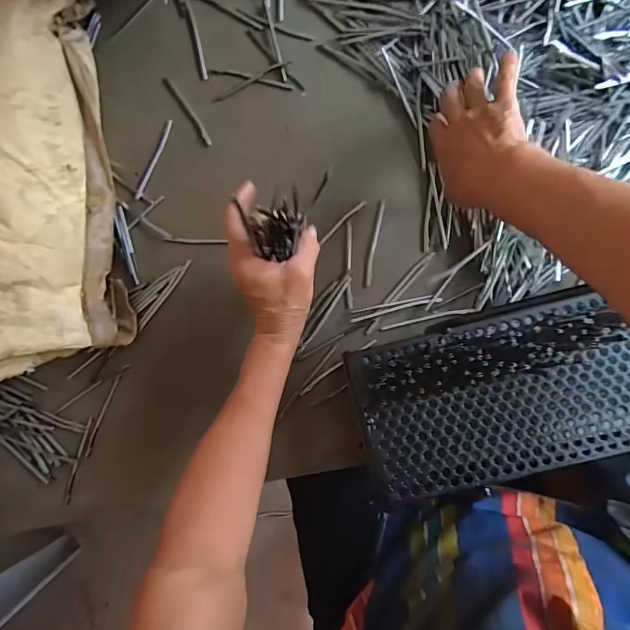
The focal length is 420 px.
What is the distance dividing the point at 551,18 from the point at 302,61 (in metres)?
0.28

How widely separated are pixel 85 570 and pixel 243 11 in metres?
1.25

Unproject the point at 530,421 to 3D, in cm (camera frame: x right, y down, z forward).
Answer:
(19.6, 9.7, 38.1)

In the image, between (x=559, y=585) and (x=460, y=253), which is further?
(x=460, y=253)

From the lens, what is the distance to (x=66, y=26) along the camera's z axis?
515 mm

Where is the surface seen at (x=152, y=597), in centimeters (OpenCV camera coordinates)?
(-11.4, 19.8, 29.5)

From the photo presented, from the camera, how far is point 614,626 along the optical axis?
26.9 cm

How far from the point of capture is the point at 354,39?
0.51 m

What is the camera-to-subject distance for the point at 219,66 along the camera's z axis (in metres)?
0.52

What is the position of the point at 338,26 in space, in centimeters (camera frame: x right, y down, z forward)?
(2.8, -34.9, 51.0)

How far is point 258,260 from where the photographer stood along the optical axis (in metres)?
0.37

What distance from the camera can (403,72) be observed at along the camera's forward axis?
0.50 m

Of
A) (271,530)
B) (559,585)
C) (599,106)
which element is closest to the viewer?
(559,585)

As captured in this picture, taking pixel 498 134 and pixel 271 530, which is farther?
pixel 271 530

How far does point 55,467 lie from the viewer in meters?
0.48

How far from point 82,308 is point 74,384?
3.74 inches

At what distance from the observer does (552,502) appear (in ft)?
1.43

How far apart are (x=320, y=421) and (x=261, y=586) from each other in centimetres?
62.6

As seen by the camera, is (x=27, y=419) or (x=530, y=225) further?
(x=27, y=419)

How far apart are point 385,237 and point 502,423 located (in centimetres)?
23.8

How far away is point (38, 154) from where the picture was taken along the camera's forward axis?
1.400 ft

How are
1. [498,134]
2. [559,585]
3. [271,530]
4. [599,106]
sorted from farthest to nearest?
[271,530] → [599,106] → [498,134] → [559,585]

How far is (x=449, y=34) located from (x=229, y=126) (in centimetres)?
27.8
